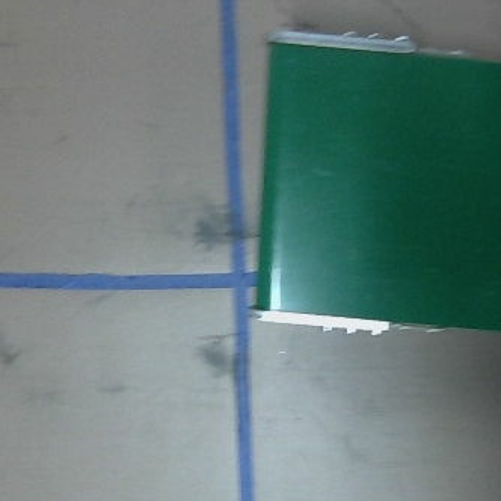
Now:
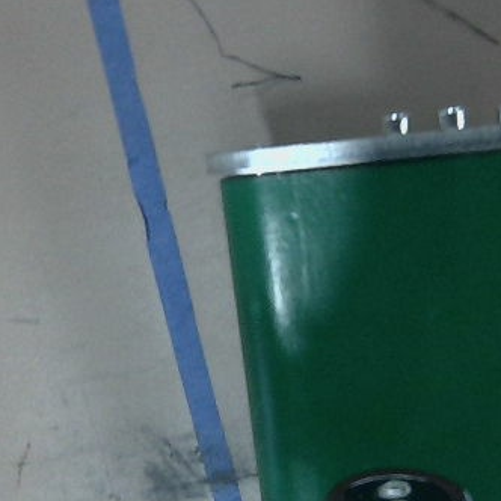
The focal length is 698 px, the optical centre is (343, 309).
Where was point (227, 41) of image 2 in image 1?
[281, 1]
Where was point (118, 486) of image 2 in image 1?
[178, 227]
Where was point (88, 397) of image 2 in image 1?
[173, 174]
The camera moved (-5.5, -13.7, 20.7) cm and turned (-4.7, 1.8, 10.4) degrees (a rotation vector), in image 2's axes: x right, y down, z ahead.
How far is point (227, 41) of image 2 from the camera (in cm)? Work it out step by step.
Same point in image 1: (281, 1)
Lens distortion: small
With the camera's turn undone = (281, 1) rotated by (4.7, -1.8, -10.4) degrees = (194, -52)
Parallax in y = -52 - 41 = -93 px
Pixels from centre = -52 - 309 = -361 px
Depth = (focal length * move down - pixels from centre * move ahead) / parallax = (698 * (-13.7) - (-361) * 20.7) / (-93) = (-9562.6 - (-7472.7)) / (-93) = -2089.9 / (-93) = 22.5 cm
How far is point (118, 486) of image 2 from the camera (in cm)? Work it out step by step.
Same point in image 1: (178, 227)
Lens distortion: small
With the camera's turn undone = (178, 227) rotated by (4.7, -1.8, -10.4) degrees = (135, 202)
Parallax in y = 202 - 486 = -284 px
Pixels from centre = 202 - 309 = -107 px
Depth = (focal length * move down - pixels from centre * move ahead) / parallax = (698 * (-13.7) - (-107) * 20.7) / (-284) = (-9562.6 - (-2214.9)) / (-284) = -7347.7 / (-284) = 25.9 cm
